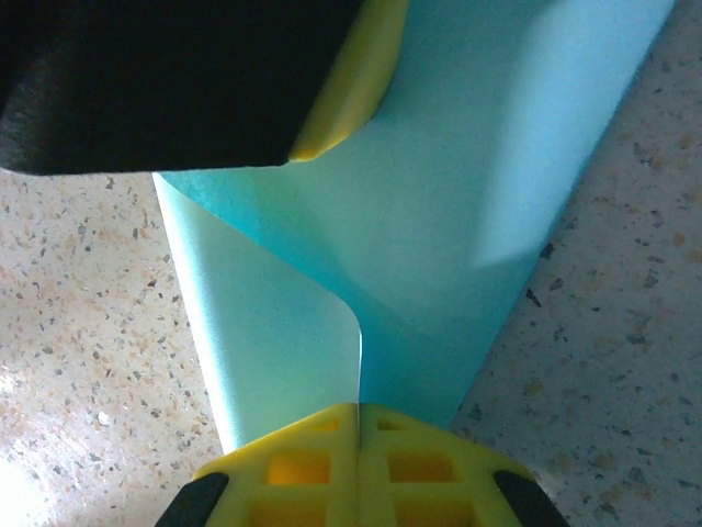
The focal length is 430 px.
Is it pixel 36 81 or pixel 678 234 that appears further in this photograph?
pixel 678 234

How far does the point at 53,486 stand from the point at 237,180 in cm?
12.1

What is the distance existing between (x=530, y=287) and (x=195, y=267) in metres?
0.084

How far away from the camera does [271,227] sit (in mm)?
108

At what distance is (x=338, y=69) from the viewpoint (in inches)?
2.48

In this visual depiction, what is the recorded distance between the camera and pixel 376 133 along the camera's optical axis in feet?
0.321

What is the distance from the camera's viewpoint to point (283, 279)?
10.8 cm

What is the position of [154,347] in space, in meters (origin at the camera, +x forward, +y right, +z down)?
(0.124, -0.058, 0.023)

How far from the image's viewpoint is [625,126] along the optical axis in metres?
0.084

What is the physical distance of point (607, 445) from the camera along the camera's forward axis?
0.088 m

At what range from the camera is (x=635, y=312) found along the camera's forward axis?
0.279 feet

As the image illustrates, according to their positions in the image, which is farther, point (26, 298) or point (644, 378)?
point (26, 298)

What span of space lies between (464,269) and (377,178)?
0.093 ft

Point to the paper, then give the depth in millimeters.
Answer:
(274,329), 110 millimeters

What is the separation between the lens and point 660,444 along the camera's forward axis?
8.5 centimetres

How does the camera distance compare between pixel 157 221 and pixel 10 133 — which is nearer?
pixel 10 133

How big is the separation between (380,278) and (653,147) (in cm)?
6.1

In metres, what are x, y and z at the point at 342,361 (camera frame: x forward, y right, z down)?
(0.105, -0.002, 0.023)
